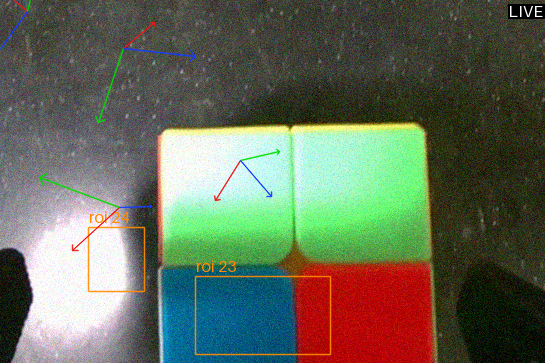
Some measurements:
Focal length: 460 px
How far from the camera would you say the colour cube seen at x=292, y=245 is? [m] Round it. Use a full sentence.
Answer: The image puts the colour cube seen at x=292, y=245 at a depth of 0.08 metres.
